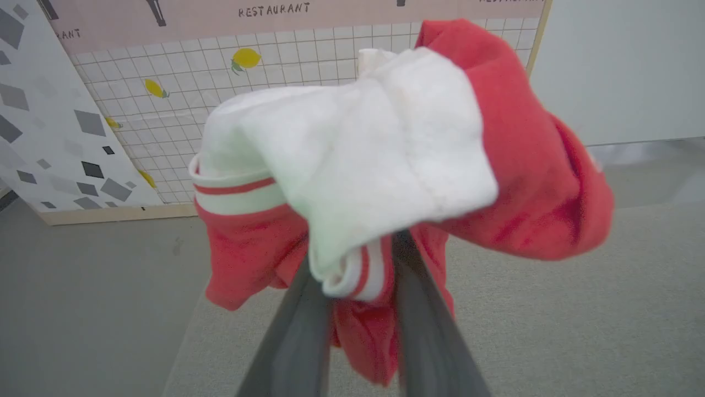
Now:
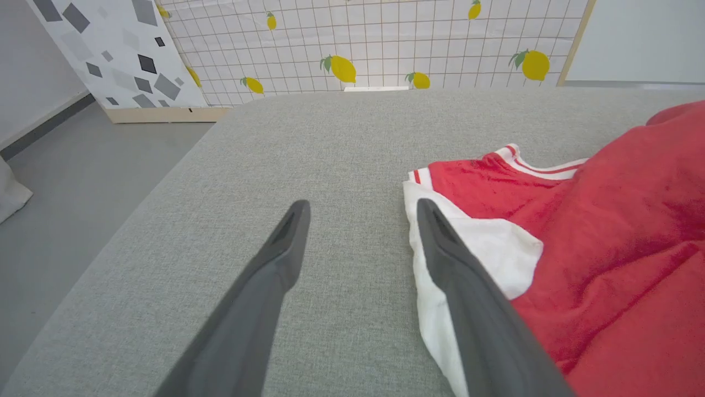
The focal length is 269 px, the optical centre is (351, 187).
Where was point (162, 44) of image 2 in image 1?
[111, 152]
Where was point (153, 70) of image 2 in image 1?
[99, 175]
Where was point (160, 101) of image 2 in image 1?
[107, 203]
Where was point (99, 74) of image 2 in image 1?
[33, 180]
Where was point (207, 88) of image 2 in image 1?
[163, 188]
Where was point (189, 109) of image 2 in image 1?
[142, 208]
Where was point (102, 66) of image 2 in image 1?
[36, 173]
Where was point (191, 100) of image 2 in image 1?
[145, 200]
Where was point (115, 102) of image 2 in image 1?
[52, 206]
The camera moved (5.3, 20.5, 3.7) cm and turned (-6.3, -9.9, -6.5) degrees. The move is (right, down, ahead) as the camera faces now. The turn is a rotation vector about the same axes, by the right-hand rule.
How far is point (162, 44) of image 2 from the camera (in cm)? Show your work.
In image 1: (111, 152)
Lens distortion: too large to triangulate
Depth ≈ 91.9 cm
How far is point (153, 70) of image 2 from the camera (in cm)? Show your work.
In image 1: (99, 175)
Lens distortion: too large to triangulate
Depth ≈ 100.4 cm
